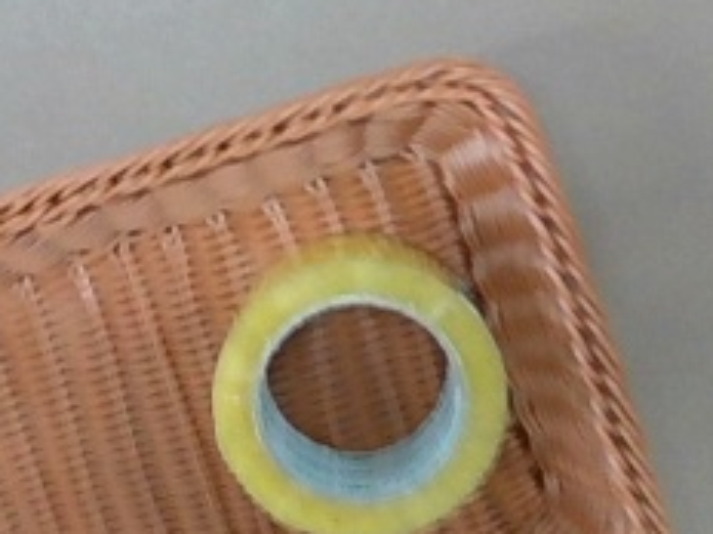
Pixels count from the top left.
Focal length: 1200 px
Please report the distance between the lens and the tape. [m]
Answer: 0.453 metres.
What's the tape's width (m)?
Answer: 0.110 metres.
